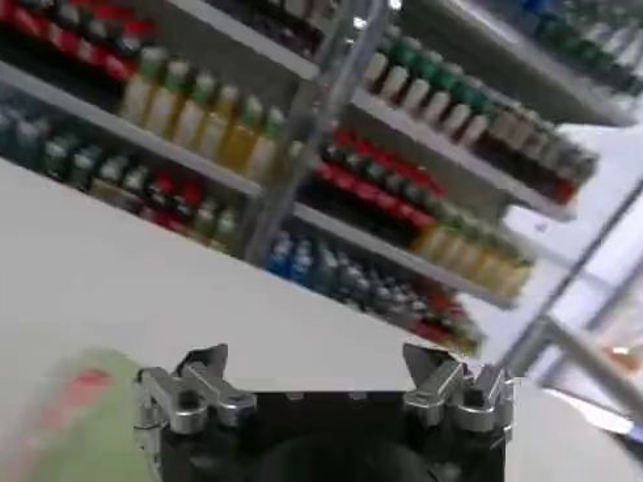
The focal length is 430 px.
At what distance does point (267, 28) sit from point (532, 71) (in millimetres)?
813

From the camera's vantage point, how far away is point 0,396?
23.5 centimetres

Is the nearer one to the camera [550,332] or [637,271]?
[550,332]

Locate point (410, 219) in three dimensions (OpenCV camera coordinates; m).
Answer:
(0.279, -0.068, 1.396)

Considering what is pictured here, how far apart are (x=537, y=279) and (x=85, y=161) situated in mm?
2203

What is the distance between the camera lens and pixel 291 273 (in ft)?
4.464

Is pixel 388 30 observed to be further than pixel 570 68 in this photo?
No

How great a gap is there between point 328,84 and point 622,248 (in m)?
2.070

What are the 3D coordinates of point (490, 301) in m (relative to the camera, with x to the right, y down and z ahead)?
(0.590, 0.215, 1.559)

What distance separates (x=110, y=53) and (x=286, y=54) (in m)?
0.450

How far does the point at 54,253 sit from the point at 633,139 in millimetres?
2478

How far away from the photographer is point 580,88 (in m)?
1.359

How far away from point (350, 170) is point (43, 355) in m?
1.107

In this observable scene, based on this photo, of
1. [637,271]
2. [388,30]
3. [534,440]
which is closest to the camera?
[534,440]

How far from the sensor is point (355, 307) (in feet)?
4.708

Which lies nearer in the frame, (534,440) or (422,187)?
(534,440)

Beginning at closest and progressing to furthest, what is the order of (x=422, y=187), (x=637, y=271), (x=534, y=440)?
(x=534, y=440)
(x=422, y=187)
(x=637, y=271)

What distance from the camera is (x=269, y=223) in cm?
119.7

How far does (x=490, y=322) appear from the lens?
2.401m

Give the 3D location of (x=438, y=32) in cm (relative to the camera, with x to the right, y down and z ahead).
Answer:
(37.5, -67.8, 143.6)

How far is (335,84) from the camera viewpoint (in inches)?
42.83

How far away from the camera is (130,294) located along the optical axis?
381 mm

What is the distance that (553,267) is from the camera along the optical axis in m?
2.347
